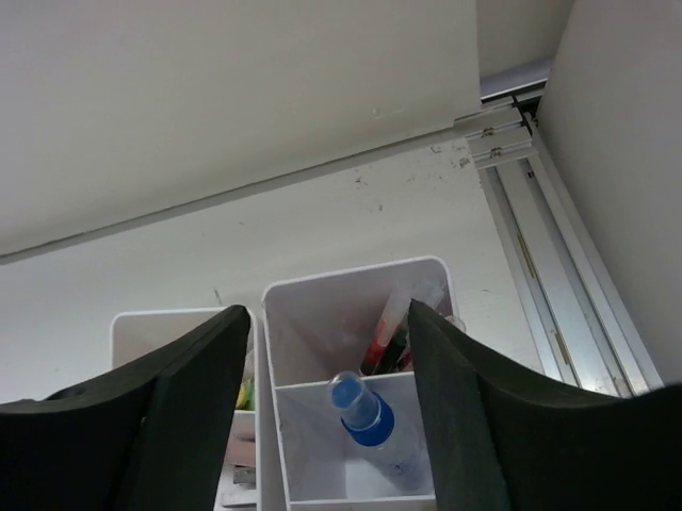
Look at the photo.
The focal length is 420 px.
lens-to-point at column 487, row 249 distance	34.1cm.
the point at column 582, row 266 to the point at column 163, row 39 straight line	38.1cm.
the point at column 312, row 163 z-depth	46.4cm.
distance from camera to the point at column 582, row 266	32.7cm.
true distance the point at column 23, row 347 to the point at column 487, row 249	48.3cm.
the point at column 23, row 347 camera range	44.7cm.
